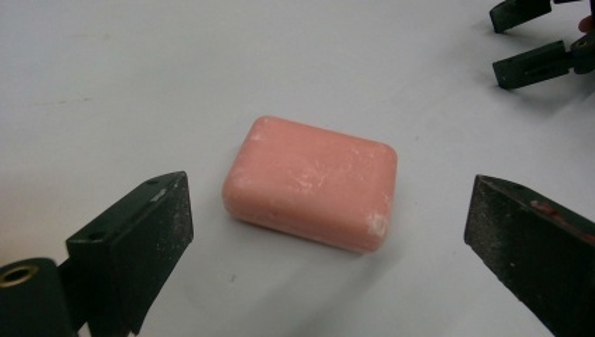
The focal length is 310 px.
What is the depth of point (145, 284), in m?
0.071
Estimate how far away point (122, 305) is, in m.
0.064
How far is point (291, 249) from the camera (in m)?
0.148
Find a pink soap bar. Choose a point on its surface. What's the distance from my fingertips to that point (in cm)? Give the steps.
Where the fingertips would meet: at (323, 188), depth ≈ 11.4 cm
Pink soap bar: at (309, 186), depth ≈ 13.5 cm
Forward = object depth - fingertip depth = 13.5 - 11.4 = 2.1 cm
Right of the fingertips ≈ -0.4 cm
Down from the fingertips ≈ 0.0 cm
Straight-line distance = √(forward² + right² + down²) = √(2.1² + (-0.4)² + 0.0²) = 2.1 cm
